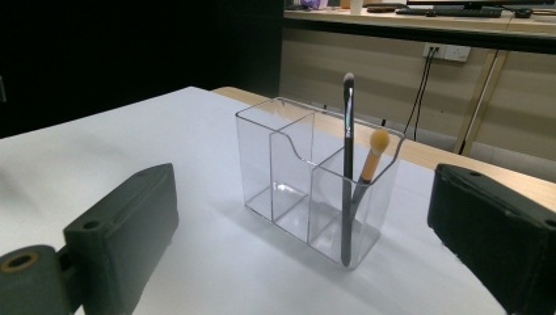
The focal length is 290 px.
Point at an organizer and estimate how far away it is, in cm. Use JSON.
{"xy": [298, 125], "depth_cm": 24.4}
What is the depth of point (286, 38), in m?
1.719
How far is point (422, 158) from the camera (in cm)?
40.5
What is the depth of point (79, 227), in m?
0.050
